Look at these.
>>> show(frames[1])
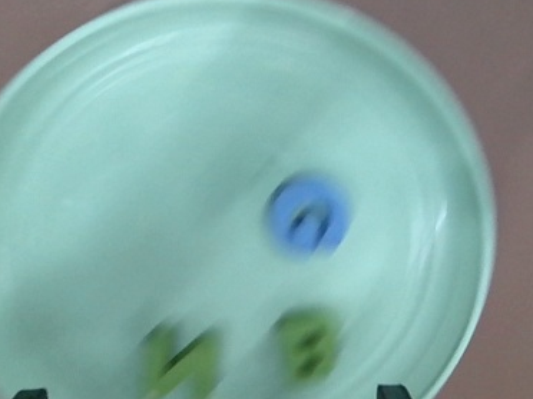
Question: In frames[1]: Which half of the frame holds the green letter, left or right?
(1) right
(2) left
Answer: (2) left

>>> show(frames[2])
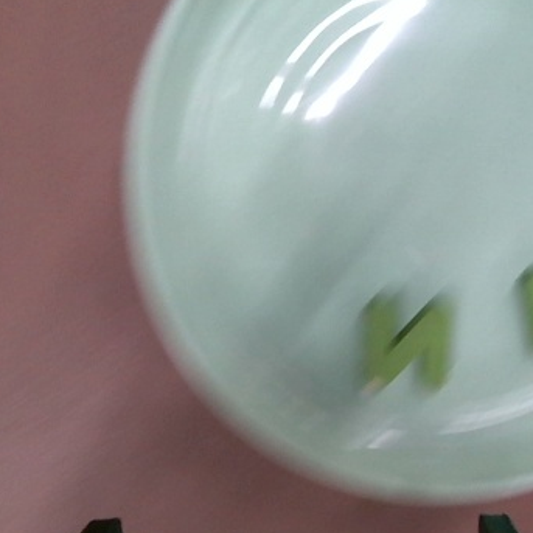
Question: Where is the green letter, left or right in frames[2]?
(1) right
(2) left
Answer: (1) right

